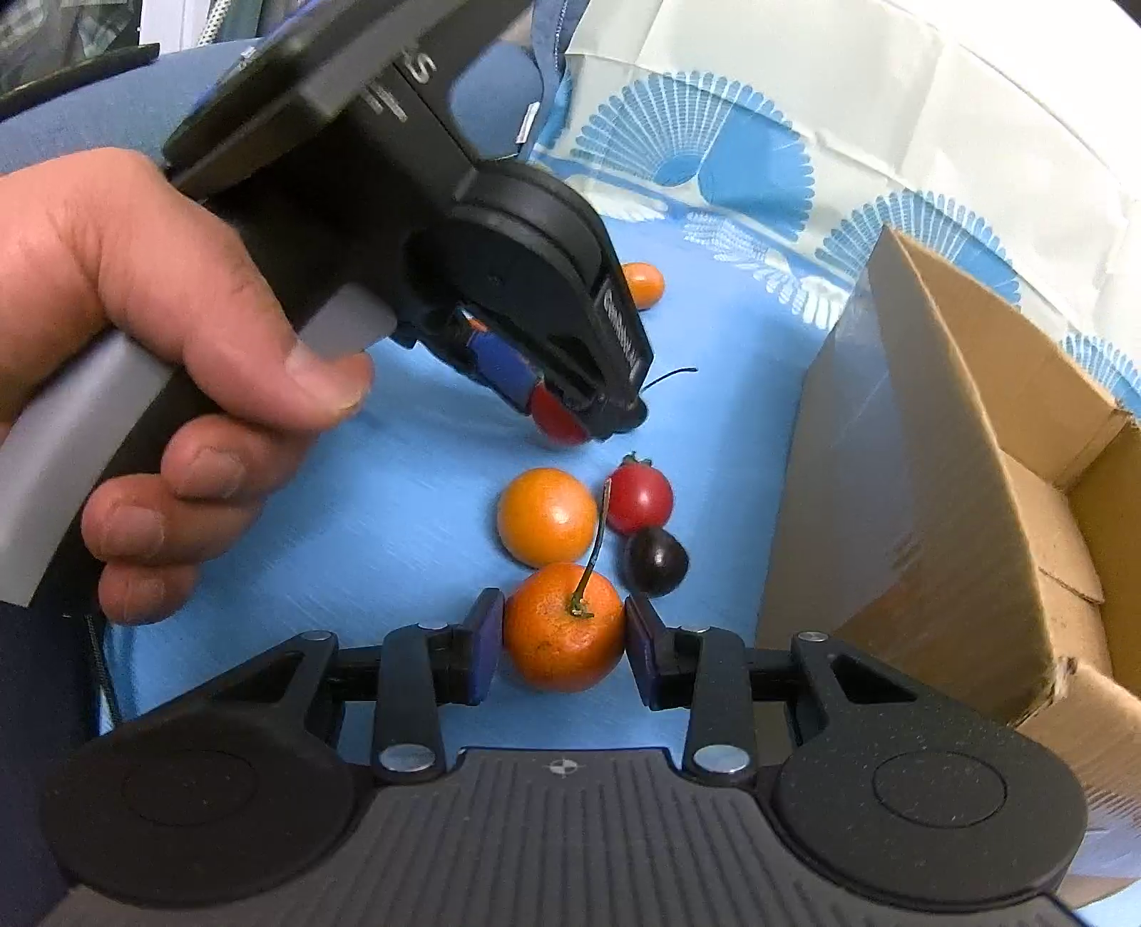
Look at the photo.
If depth keying removed only the more distant of the red cherry tomato at pixel x=640, y=490 and the small orange at pixel x=560, y=652, would the small orange at pixel x=560, y=652 disappear from the picture? -> no
With one ping from a sonar on the camera, would it pick up the echo off the small orange at pixel x=560, y=652 before the one off the red cherry tomato at pixel x=640, y=490? -> yes
